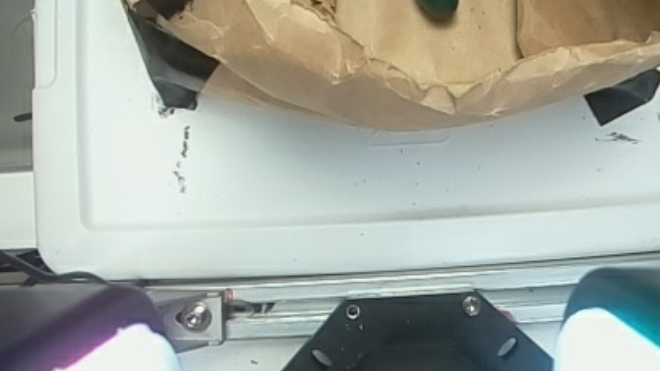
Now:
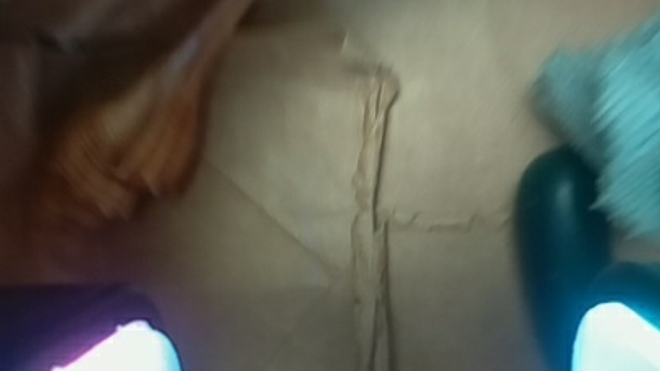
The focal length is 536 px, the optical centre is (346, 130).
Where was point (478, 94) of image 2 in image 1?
out of view
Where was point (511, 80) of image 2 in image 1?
out of view
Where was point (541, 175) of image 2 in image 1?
out of view
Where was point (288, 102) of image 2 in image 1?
out of view
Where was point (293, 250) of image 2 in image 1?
out of view
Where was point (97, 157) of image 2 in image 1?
out of view
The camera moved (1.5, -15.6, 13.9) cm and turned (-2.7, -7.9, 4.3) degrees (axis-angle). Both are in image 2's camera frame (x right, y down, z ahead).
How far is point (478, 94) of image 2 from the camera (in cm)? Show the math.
Same point in image 1: out of view, so can't triangulate
Depth ≈ 14.8 cm
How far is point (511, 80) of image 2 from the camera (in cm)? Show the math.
Same point in image 1: out of view, so can't triangulate
Depth ≈ 14.7 cm
